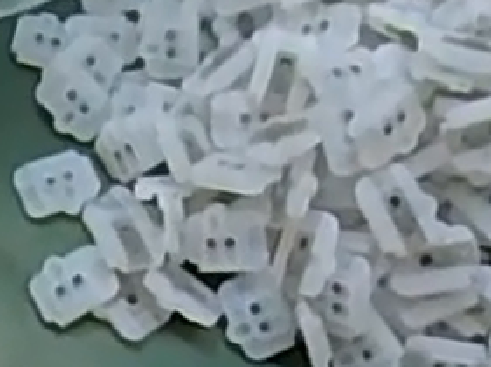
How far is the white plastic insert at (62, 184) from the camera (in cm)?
35.3
